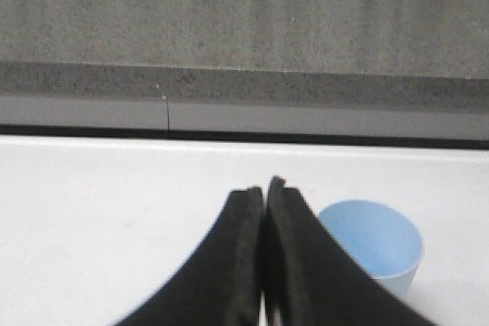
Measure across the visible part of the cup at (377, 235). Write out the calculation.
Actual size: about 7.6 cm
Edges: (342, 200), (415, 273)
Apparent size = sqrt((415 - 342)^2 + (273 - 200)^2) = 103 px
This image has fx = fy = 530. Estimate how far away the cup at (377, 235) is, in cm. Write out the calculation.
Distance from the camera = focal length * actual size / apparent size = 530 * 7.6 / 103 = 39.1 cm
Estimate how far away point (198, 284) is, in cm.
7.8
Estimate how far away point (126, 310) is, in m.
0.408
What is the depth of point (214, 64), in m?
0.565
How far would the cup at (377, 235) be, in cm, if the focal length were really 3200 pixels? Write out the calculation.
Distance from the camera = focal length * actual size / apparent size = 3200 * 7.6 / 103 = 236.1 cm
